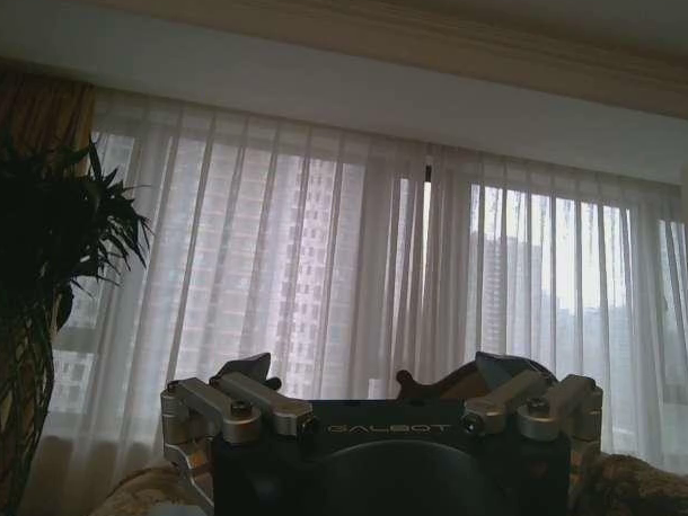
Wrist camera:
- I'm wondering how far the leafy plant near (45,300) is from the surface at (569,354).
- 2.76 meters
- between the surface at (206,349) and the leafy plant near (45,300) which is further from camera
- The surface at (206,349)
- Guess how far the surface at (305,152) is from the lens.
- 2.70 meters
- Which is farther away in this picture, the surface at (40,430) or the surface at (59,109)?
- The surface at (59,109)
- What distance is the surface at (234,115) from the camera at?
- 2.65 meters
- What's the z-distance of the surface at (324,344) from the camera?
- 2.50 meters
